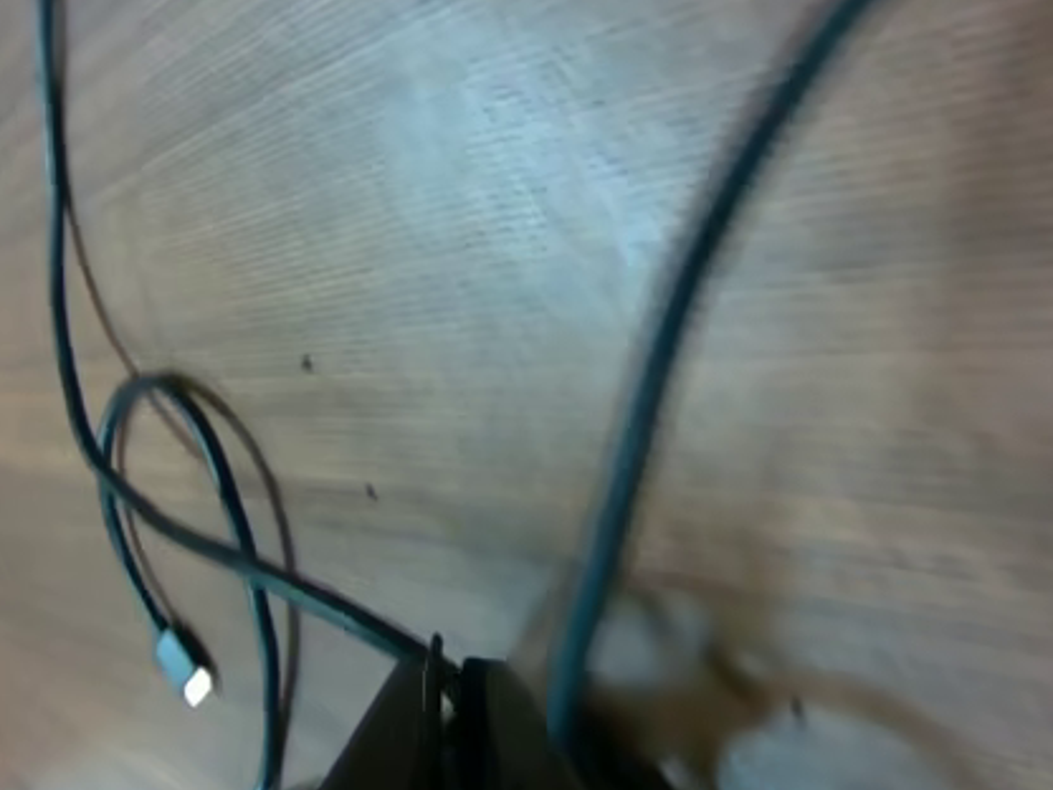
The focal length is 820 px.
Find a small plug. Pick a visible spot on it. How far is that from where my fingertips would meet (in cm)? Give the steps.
Where the fingertips would meet: pixel (456, 696), depth ≈ 9.5 cm
Small plug: pixel (180, 654), depth ≈ 31.3 cm
Ahead = object depth - fingertip depth = 31.3 - 9.5 = 21.8 cm
Right of the fingertips ≈ -10.6 cm
Down from the fingertips ≈ 6.4 cm
Distance = sqrt(ahead^2 + right^2 + down^2) = sqrt(21.8^2 + (-10.6)^2 + 6.4^2) = 25.1 cm
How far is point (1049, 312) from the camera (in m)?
0.106
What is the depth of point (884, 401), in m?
0.122
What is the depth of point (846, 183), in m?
0.118
